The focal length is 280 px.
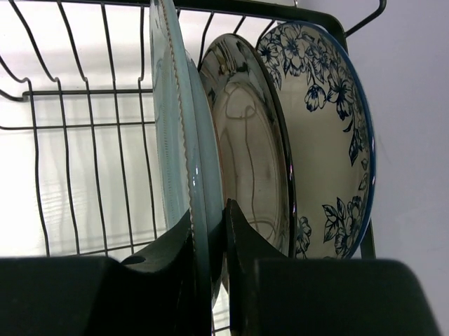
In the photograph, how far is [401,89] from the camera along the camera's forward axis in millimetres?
309

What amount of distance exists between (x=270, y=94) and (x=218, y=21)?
27.4 cm

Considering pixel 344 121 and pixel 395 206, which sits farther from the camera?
pixel 395 206

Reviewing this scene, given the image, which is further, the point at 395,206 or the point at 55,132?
the point at 395,206

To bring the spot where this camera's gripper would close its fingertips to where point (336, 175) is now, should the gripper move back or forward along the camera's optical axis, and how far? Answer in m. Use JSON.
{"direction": "forward", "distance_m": 0.058}

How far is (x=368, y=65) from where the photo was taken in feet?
1.125

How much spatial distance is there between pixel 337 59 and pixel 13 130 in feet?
1.034

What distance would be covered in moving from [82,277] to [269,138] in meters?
0.130

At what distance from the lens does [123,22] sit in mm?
331

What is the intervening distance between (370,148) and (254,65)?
3.26 inches

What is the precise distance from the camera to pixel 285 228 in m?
0.153

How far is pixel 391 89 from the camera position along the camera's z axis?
0.320 m

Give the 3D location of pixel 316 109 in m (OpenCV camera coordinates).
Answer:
(0.072, -0.048, 0.220)

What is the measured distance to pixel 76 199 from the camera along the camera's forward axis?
0.301 m

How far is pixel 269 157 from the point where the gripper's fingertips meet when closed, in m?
0.040

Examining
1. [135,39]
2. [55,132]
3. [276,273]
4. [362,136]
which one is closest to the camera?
[276,273]

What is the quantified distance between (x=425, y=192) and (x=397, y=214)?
0.048 metres

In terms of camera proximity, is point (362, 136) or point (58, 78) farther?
point (58, 78)

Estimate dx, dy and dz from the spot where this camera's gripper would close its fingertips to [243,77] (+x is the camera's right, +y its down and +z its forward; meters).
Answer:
(0.016, -0.080, 0.031)

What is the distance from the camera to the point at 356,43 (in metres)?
0.351

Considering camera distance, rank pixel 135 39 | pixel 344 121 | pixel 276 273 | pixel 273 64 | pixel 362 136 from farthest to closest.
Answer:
1. pixel 135 39
2. pixel 273 64
3. pixel 344 121
4. pixel 362 136
5. pixel 276 273

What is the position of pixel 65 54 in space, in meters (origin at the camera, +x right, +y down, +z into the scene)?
(-0.180, -0.130, 0.308)

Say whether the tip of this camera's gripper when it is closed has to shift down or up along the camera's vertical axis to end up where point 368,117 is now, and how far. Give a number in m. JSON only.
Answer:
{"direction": "up", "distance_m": 0.049}

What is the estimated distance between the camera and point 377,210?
0.368m

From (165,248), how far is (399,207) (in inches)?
13.52

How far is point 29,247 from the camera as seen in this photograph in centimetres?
28.3

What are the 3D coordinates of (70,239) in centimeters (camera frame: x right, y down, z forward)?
(-16.7, 7.4, 29.6)
